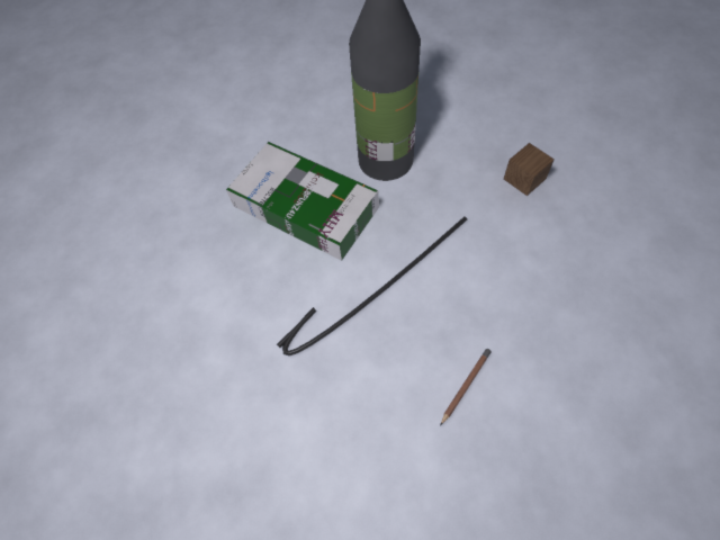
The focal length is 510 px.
> Work out how far the box near (304, 199) is from the camera's viewpoint.
25.0 inches
> Which one's nearer, the cube near (528, 169) or the pencil near (466, 385)?
The pencil
> Compute the depth of pixel (464, 39) in camera coordinates.
32.2 inches
